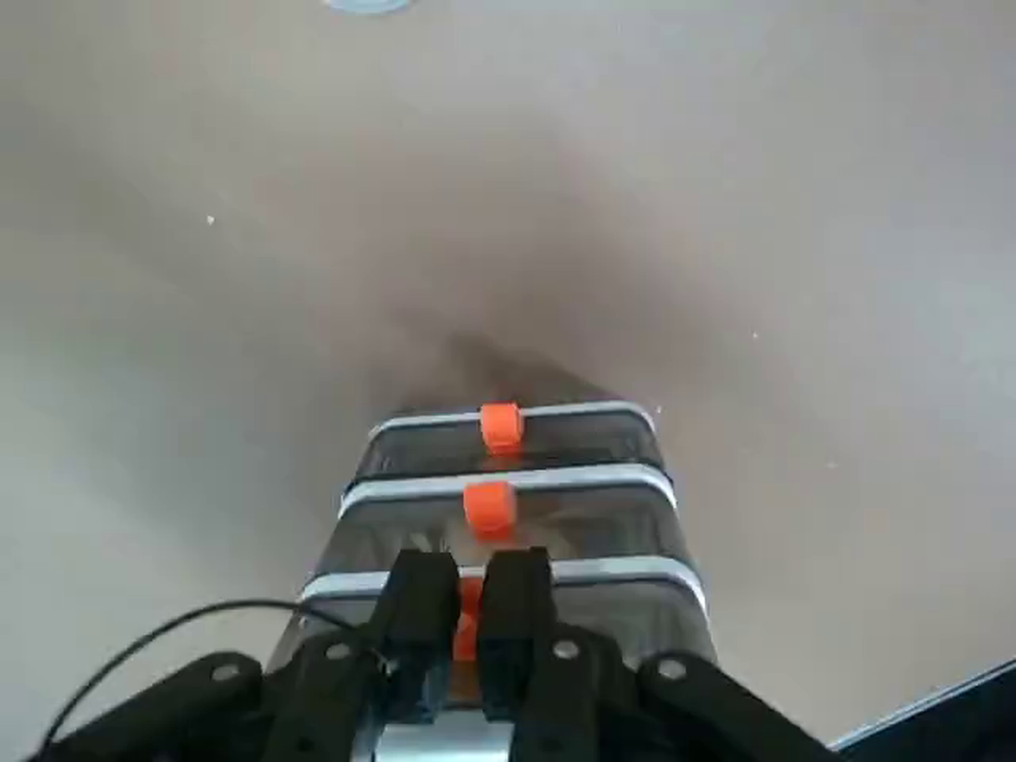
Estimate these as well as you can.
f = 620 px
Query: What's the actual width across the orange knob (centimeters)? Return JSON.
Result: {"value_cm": 1.7}
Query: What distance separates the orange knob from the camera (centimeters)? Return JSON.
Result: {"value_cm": 20.5}
